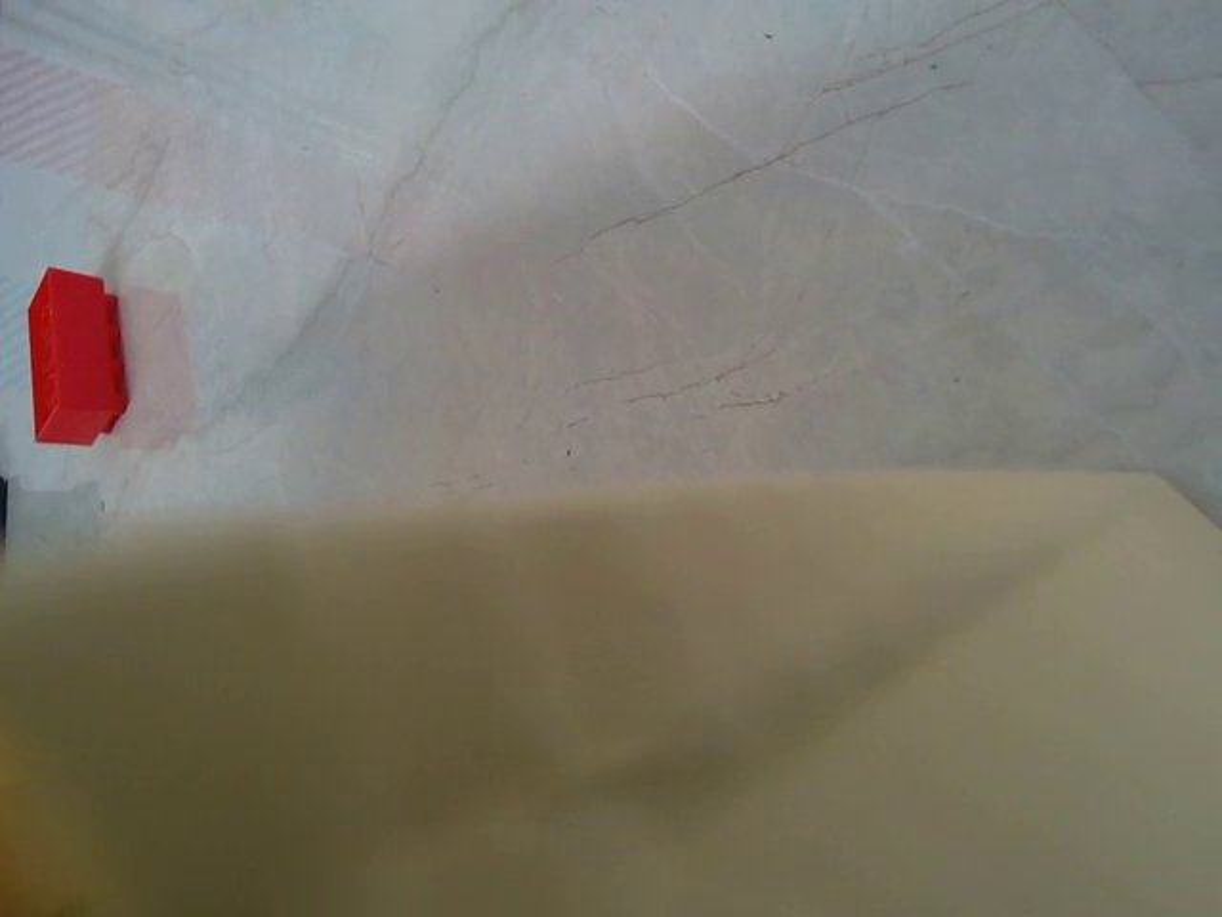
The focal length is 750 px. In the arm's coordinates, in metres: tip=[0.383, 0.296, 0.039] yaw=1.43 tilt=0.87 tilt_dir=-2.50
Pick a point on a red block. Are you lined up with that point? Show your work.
Red block: pixel (79, 377)
Going straight down, the gripper lands at: (728, 707)
Gap right in the picture: about -0.270 m
Gap up in the picture: about 0.091 m
Picture right, in the arm's axes = (cos(yaw), sin(yaw)) = (cos(1.43), sin(1.43)) = (0.140, 0.990)
Picture up, in the arm's axes = (-sin(yaw), cos(yaw)) = (-0.990, 0.140)
Move = gap right * picture right + gap up * picture up = -0.270 * (0.140, 0.990) + 0.091 * (-0.990, 0.140) = (-0.128, -0.255) m
Target = tip + move = (0.383, 0.296) + (-0.128, -0.255) = (0.255, 0.041) m
Length of the move = sqrt((-0.128)^2 + (-0.255)^2) = 0.285 m
Lined up (within 0.02 m)? 0.285 >= 0.02, so no
